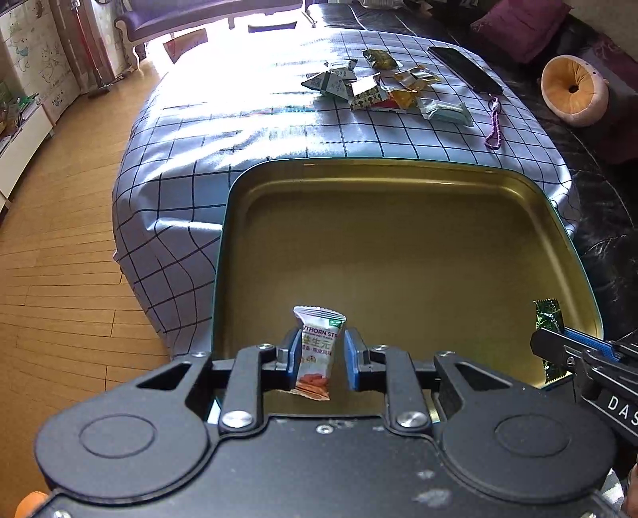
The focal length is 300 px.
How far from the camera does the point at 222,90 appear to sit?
0.371m

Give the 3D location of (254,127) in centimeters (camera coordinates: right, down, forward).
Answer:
(-8.8, -16.2, 32.7)

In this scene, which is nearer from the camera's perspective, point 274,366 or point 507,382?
point 507,382

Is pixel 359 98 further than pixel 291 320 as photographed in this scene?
Yes

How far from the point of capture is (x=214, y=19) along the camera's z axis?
1760 millimetres

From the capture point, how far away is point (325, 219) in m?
0.255

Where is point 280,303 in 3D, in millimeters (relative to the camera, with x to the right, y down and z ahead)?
(-35, 30, 217)

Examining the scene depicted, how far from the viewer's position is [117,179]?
0.308 m

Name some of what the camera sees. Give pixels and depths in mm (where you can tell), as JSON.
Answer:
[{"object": "blue-and-white checked tablecloth", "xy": [247, 132], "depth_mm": 323}, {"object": "wooden floor", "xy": [60, 279]}, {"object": "white snack packet", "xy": [316, 351], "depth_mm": 182}, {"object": "gold tray", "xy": [398, 247], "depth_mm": 245}]

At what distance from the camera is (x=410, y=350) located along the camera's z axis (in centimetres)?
20.2

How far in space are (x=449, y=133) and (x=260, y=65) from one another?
32.0 centimetres

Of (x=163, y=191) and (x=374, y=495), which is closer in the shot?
(x=374, y=495)

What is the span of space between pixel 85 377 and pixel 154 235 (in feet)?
2.724

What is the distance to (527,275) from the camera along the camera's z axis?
9.23 inches

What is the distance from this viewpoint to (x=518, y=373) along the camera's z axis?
0.190m

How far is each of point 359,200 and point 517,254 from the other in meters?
0.163

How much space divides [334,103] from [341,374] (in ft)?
1.081

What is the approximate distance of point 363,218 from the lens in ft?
0.846
